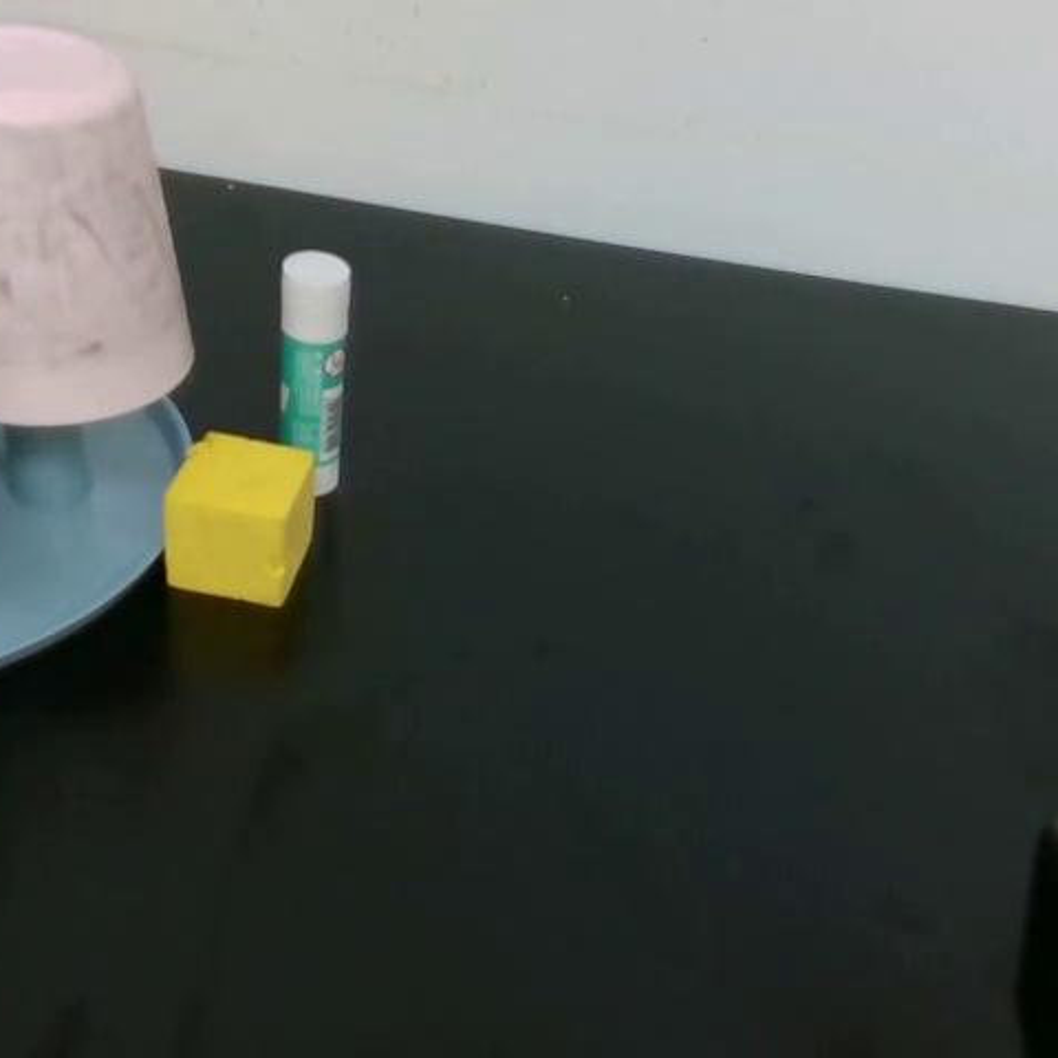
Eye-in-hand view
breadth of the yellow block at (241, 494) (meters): 0.04
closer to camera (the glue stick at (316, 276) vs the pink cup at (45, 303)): pink cup
